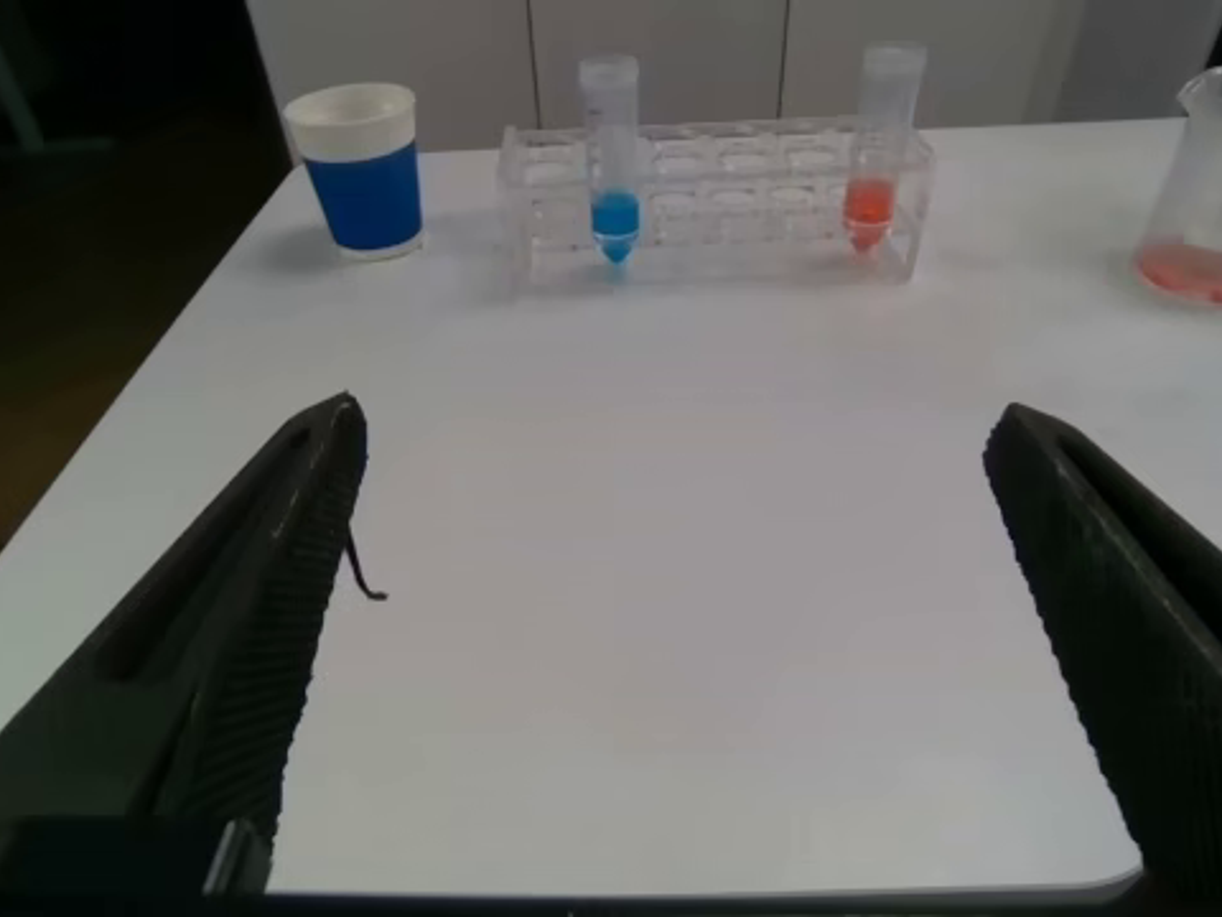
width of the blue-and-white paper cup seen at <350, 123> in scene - 0.066 m
